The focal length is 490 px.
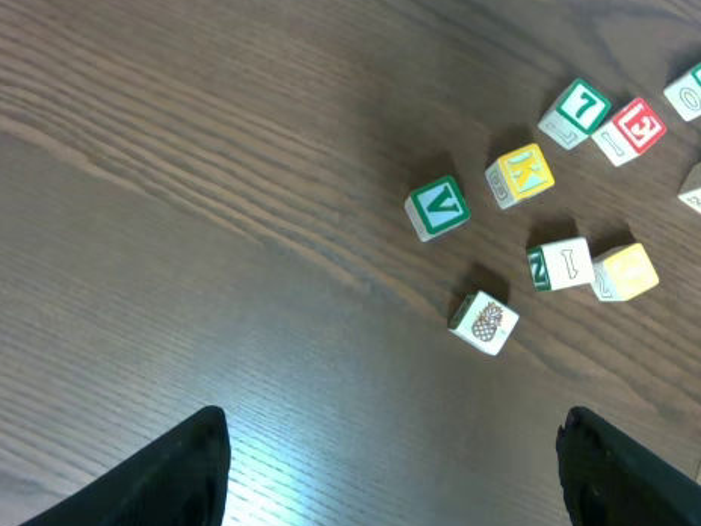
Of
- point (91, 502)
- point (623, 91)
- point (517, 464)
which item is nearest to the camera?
point (91, 502)

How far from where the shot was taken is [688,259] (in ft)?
1.10

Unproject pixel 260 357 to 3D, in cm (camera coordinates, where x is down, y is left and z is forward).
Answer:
(6.1, 5.7, 32.5)

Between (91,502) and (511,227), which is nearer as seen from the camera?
(91,502)

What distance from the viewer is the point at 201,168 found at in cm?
33.6

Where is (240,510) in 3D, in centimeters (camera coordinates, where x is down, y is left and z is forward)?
(15.6, 6.9, 31.6)

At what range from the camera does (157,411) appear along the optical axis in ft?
1.05

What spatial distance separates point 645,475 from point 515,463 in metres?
0.28

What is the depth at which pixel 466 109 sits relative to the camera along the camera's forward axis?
0.34m

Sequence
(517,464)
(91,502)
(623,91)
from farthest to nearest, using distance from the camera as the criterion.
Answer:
(623,91), (517,464), (91,502)

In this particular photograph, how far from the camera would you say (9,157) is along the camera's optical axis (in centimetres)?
33.5

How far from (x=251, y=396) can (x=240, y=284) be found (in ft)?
0.24

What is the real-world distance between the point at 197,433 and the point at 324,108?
0.953 ft

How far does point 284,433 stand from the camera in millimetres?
320

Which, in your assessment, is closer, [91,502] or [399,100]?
[91,502]

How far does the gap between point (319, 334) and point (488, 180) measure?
0.512 feet

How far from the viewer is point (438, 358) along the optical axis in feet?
1.07

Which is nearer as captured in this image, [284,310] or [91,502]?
[91,502]

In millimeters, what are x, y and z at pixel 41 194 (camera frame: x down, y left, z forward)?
(-45, 199, 333)

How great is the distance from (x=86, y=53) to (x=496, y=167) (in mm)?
284

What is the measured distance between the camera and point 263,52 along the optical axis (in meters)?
0.34

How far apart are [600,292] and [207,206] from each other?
27.1cm

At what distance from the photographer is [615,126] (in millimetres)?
312
